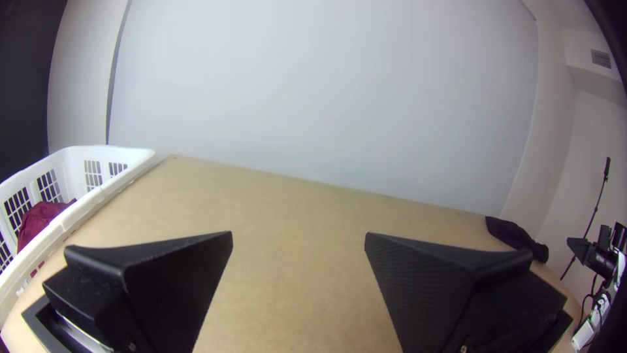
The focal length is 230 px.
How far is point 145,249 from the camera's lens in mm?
55

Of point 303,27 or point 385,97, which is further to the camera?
point 385,97

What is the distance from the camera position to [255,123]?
64.0 cm

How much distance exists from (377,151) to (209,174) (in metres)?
0.51

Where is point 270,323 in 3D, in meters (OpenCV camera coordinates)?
(-0.027, 0.141, 0.190)

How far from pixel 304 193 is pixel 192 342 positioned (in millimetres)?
439

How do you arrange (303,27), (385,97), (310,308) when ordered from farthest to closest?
1. (385,97)
2. (303,27)
3. (310,308)

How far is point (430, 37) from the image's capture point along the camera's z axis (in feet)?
1.80

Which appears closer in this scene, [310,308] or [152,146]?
[310,308]

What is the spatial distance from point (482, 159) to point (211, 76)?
1072 mm

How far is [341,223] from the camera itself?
1.326 ft

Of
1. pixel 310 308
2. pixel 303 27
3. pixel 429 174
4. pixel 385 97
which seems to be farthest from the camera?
pixel 429 174

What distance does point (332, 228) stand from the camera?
385 mm

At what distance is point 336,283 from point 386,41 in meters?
0.67

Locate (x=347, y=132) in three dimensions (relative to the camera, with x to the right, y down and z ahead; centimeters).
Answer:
(15.2, -14.7, 66.2)

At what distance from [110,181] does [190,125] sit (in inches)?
14.87

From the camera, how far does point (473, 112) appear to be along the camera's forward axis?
0.65 meters

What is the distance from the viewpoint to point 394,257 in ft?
0.26

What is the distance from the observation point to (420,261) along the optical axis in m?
0.06

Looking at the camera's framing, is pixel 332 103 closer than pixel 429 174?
Yes

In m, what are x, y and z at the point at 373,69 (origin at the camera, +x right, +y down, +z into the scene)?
(0.229, -0.335, 0.595)

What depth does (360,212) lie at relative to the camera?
470 mm

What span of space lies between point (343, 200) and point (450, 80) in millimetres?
598
